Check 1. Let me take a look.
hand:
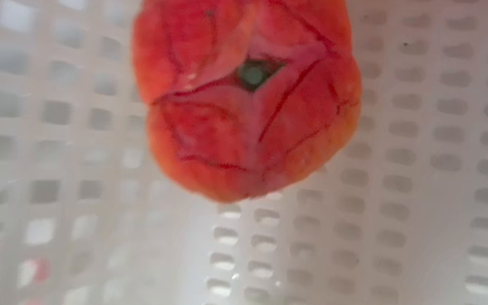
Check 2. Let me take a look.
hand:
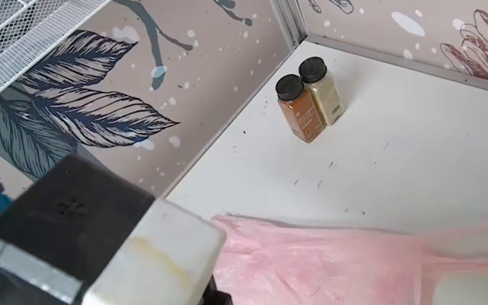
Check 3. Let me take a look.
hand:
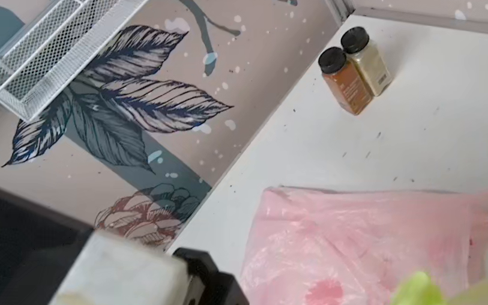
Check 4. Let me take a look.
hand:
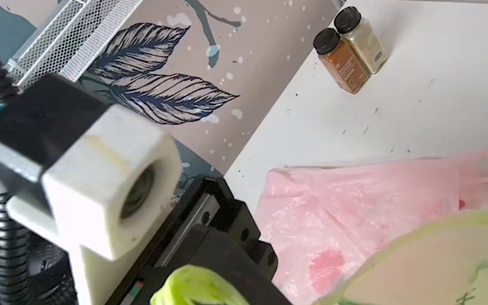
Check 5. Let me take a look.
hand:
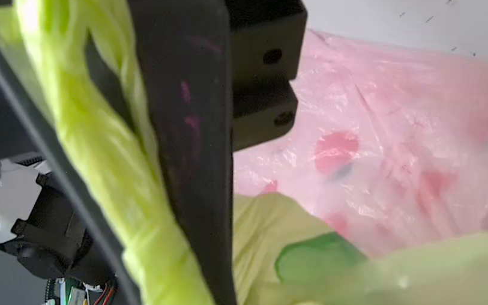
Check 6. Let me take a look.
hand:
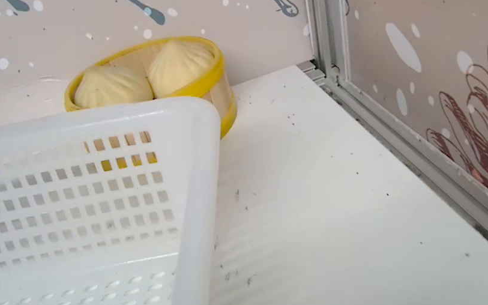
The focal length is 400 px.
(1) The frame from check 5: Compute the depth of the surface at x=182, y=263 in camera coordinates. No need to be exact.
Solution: 3 inches
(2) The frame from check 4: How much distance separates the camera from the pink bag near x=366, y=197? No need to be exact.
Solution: 21 inches
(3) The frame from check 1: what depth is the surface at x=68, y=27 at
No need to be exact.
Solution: 5 inches
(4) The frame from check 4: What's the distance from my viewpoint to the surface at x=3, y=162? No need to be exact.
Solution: 5 inches
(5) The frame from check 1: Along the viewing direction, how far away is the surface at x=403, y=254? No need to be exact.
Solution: 6 inches
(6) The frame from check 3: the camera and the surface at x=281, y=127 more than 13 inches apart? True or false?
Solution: true
